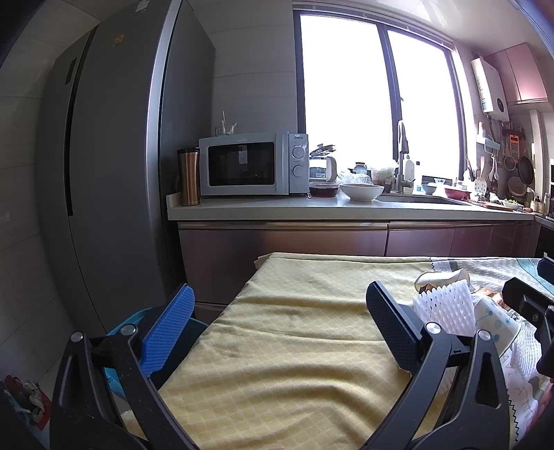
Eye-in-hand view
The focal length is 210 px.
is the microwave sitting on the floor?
No, it's up on the counter.
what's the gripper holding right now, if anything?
nothing, it's empty
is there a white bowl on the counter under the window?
yes, there is
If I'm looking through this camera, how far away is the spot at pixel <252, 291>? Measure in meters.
The spot at pixel <252, 291> appears at a camera distance of 0.333 m.
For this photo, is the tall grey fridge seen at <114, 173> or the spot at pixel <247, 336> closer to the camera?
Checking the tall grey fridge seen at <114, 173> against the spot at pixel <247, 336>, the one with less depth is the spot at pixel <247, 336>.
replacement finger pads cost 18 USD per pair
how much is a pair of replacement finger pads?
A pair costs 18 USD.
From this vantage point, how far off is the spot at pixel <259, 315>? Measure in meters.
The spot at pixel <259, 315> appears at a camera distance of 0.281 m.
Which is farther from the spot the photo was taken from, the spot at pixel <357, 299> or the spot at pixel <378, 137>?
Comparing how far the spot at pixel <357, 299> and the spot at pixel <378, 137> are from the camera, the farther is the spot at pixel <378, 137>.
